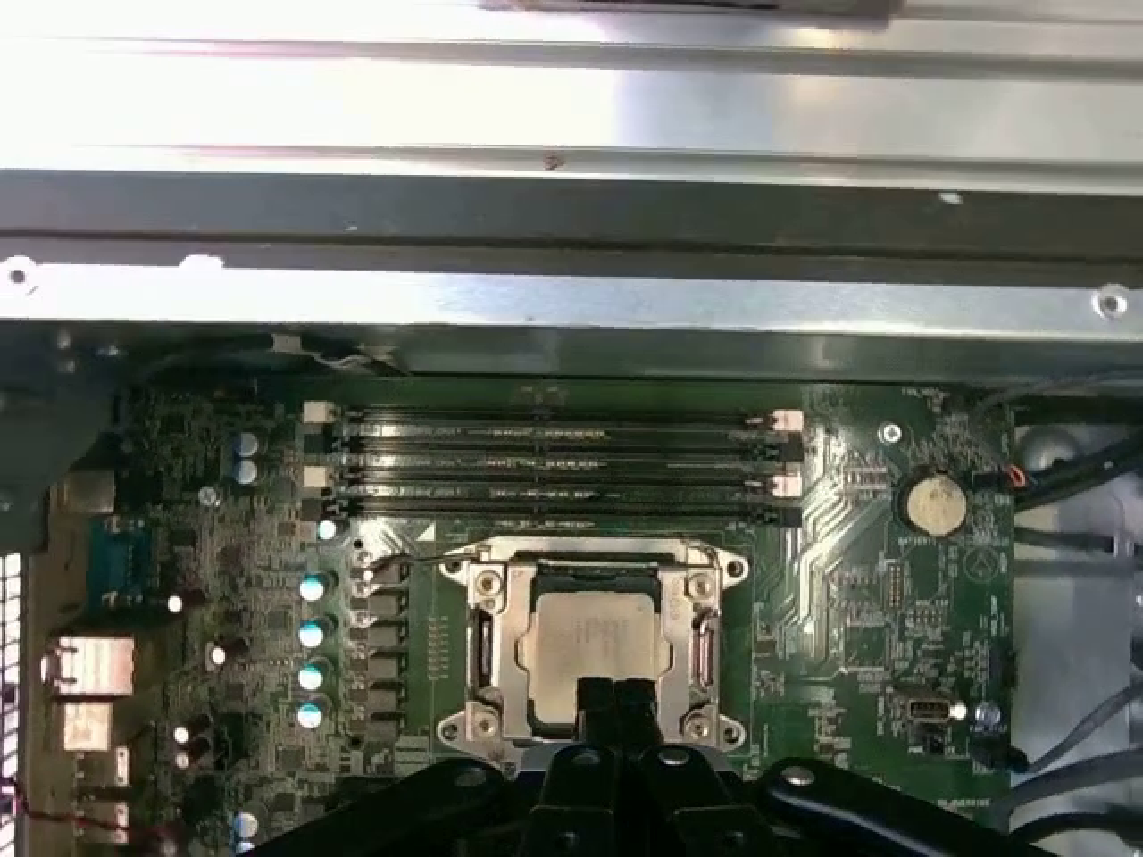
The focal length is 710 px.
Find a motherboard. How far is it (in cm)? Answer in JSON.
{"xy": [359, 581], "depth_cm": 23.5}
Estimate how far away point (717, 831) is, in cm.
9.1
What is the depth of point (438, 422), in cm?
23.5
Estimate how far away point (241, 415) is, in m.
0.24
